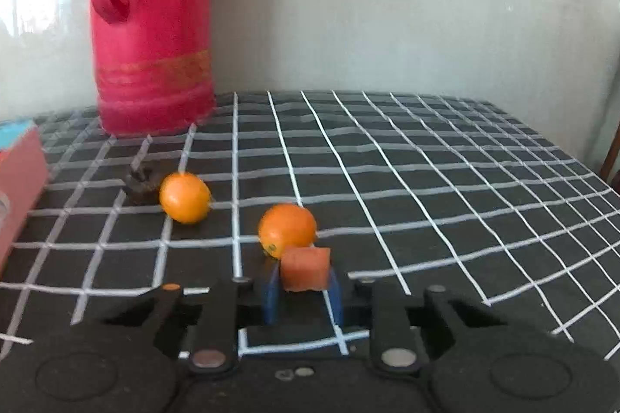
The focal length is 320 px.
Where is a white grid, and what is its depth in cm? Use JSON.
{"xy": [473, 122], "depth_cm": 41.0}
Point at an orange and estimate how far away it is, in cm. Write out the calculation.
Location: (285, 226)
Edge pixels: (259, 239), (313, 216)
Size in the image = sqrt((313 - 259)**2 + (239 - 216)**2) = 59 px
True size ~ 3.1 cm
Distance from the camera = focal length * true size / size in the image = 320 * 3.1 / 59 = 16.8 cm
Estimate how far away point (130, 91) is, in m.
0.278
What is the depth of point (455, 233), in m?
0.207
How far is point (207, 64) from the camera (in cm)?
33.1
